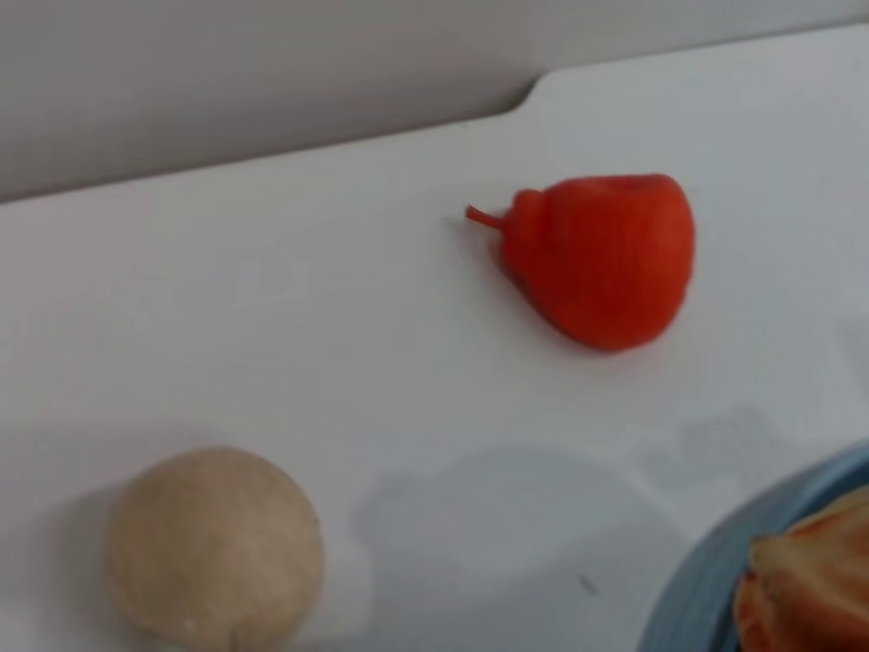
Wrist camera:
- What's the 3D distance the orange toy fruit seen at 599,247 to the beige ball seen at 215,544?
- 7.7 inches
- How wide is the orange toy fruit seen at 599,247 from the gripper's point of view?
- 3.0 inches
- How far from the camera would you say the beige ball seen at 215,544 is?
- 8.8 inches
